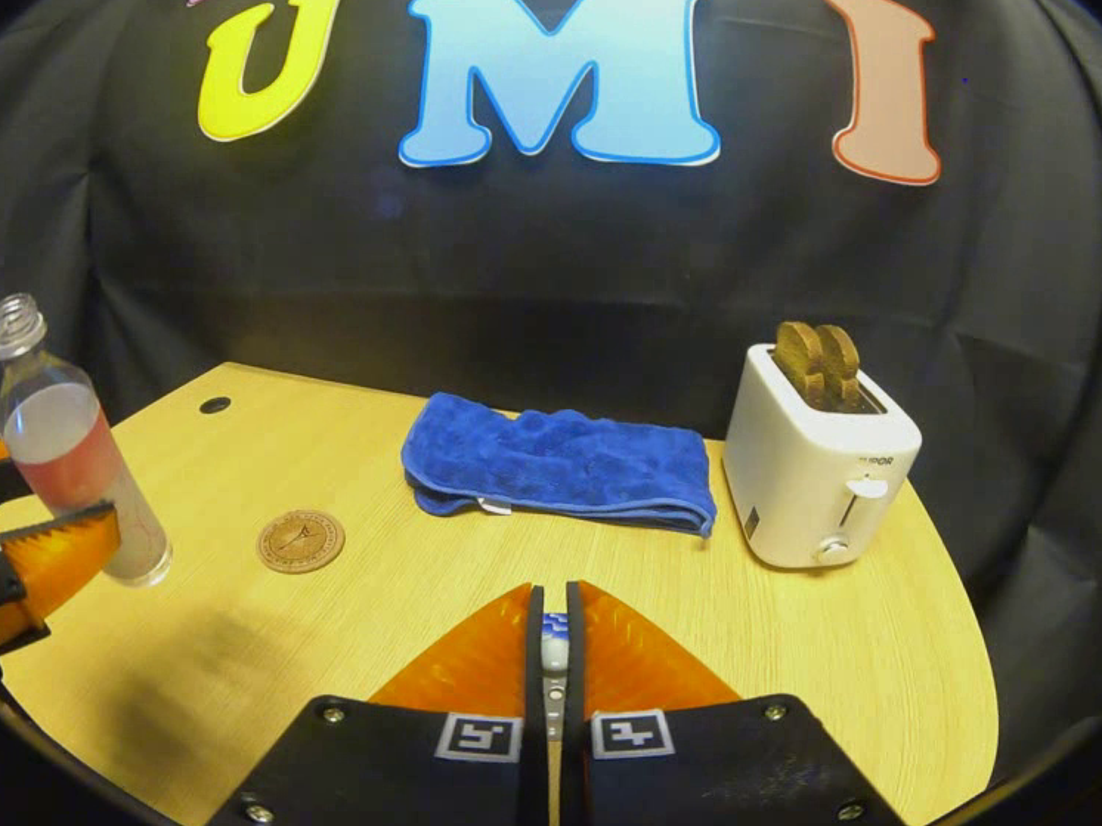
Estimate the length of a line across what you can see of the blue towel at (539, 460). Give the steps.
Actual size ~ 33.0 cm
Edge pixels: (402, 451), (707, 473)
Size in pixels = sqrt((707 - 402)**2 + (473 - 451)**2) = 306 px
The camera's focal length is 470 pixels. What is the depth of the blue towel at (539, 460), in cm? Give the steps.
Depth = focal length * actual size / size in pixels = 470 * 33.0 / 306 = 50.7 cm
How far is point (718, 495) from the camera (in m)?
0.489
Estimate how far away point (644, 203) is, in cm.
46.6
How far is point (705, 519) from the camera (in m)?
0.418
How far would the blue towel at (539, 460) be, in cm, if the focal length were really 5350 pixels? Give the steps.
Depth = focal length * actual size / size in pixels = 5350 * 33.0 / 306 = 577.0 cm
